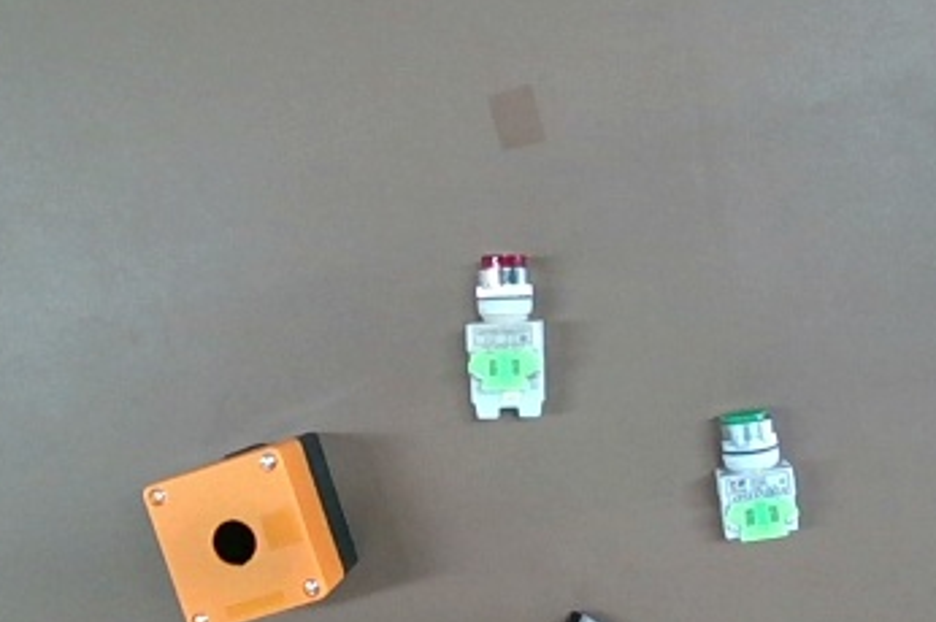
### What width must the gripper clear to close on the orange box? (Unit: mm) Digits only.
86

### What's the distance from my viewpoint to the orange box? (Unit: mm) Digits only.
510

